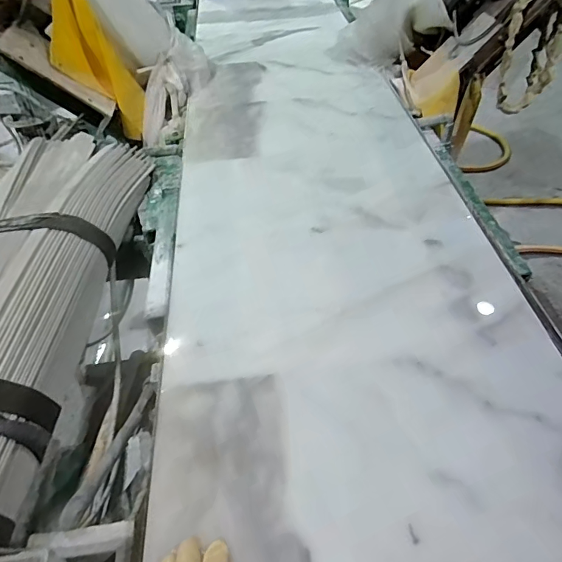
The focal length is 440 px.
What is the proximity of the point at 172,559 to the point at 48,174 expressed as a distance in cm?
91.4

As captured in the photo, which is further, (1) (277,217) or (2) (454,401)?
(1) (277,217)

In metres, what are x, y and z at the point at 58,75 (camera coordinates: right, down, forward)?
(-0.582, -0.538, 1.152)

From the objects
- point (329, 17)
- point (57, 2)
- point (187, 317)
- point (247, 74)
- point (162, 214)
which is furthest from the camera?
point (329, 17)

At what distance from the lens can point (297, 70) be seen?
1436 millimetres

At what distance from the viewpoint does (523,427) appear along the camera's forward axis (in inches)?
22.42

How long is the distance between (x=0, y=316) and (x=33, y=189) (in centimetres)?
35.0

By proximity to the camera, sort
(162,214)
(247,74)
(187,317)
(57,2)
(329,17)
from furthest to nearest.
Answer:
(329,17), (247,74), (57,2), (162,214), (187,317)

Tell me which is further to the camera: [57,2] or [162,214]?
[57,2]

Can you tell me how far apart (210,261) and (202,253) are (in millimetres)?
31

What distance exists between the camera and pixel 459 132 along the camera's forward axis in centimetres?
132.5

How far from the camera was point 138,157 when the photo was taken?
1149mm

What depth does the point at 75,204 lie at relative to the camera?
1.002 m

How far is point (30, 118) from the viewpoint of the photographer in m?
1.882

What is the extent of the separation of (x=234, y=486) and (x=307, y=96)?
3.587 feet

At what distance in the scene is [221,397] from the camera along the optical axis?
0.639 m

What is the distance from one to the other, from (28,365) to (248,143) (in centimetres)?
70.2

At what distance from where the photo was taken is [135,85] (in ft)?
4.188

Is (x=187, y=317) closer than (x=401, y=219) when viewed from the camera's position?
Yes

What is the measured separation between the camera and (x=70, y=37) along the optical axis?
1181mm

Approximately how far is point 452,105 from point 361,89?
26.9 centimetres

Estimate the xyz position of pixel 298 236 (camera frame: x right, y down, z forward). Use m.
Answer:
(0.036, -0.087, 0.854)

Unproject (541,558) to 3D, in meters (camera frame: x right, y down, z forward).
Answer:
(0.291, 0.309, 0.482)
